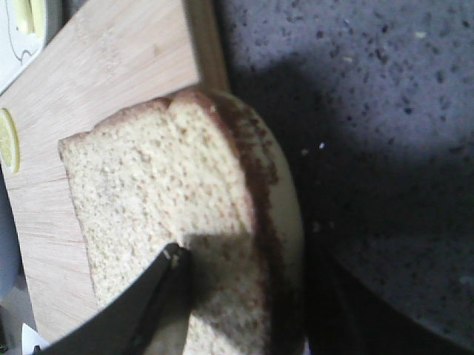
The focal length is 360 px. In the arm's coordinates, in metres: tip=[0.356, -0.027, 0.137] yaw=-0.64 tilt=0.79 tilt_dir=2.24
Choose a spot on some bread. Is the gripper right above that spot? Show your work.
Bread: pixel (188, 170)
Spot straight below the gripper: (244, 268)
Error right in the image ≈ -0.010 m
Error up in the image ≈ 0.032 m
Image right, in the arm's axes = (cos(yaw), sin(yaw)) = (cos(-0.64), sin(-0.64)) = (0.802, -0.597)
Image up, in the arm's axes = (-sin(yaw), cos(yaw)) = (0.597, 0.802)
Move = error right × image right + error up × image up = -0.010 × (0.802, -0.597) + 0.032 × (0.597, 0.802) = (0.011, 0.032) m
Goal = tip + move = (0.356, -0.027) + (0.011, 0.032) = (0.367, 0.005) m
Distance to move = √(0.011² + 0.032²) = 0.034 m
Lined up (within 0.02 m)? 0.034 ≥ 0.02, so no
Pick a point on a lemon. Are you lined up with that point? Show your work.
Lemon: pixel (12, 148)
Spot straight below the gripper: (244, 268)
Error right in the image ≈ -0.279 m
Error up in the image ≈ 0.019 m
Image right, in the arm's axes = (cos(yaw), sin(yaw)) = (cos(-0.64), sin(-0.64)) = (0.802, -0.597)
Image up, in the arm's axes = (-sin(yaw), cos(yaw)) = (0.597, 0.802)
Move = error right × image right + error up × image up = -0.279 × (0.802, -0.597) + 0.019 × (0.597, 0.802) = (-0.212, 0.182) m
Goal = tip + move = (0.356, -0.027) + (-0.212, 0.182) = (0.144, 0.155) m
Distance to move = √((-0.212)² + 0.182²) = 0.279 m
Lined up (within 0.02 m)? 0.279 ≥ 0.02, so no
